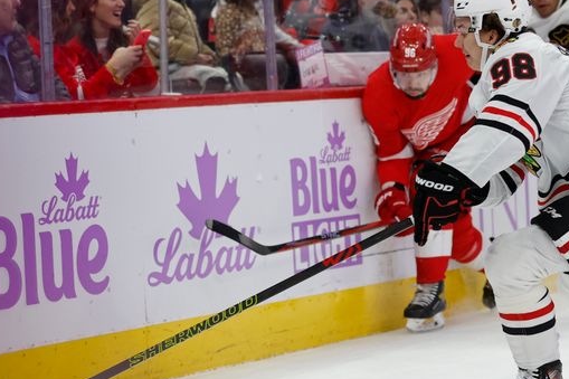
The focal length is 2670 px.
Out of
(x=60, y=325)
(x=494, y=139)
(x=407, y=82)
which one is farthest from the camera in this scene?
(x=407, y=82)

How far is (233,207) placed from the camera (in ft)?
28.8

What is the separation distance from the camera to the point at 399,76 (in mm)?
9652

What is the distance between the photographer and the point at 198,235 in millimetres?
8516

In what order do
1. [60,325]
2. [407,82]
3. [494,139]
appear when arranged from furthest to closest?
[407,82], [60,325], [494,139]

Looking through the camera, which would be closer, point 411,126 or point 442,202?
point 442,202

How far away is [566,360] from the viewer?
8.43 metres

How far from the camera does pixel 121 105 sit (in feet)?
26.5

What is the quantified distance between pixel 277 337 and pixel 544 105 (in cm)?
284

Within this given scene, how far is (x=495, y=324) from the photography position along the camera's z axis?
991cm

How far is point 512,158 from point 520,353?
70cm

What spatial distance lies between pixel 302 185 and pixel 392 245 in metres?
0.83

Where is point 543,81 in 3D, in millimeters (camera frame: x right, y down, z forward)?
(618, -259, 6364)

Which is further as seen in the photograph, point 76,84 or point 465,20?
point 76,84

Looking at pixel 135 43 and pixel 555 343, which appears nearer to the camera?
pixel 555 343

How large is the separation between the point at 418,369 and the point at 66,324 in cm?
127

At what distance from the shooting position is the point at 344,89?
9.75 metres

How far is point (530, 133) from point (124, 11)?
8.46 ft

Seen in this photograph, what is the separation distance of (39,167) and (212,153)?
3.98 feet

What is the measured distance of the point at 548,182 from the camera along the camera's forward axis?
690 cm

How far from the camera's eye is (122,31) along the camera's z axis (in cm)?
857

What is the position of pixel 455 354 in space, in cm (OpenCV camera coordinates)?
(56, 55, 881)

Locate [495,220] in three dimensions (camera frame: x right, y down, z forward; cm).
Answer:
(85, 13, 1078)
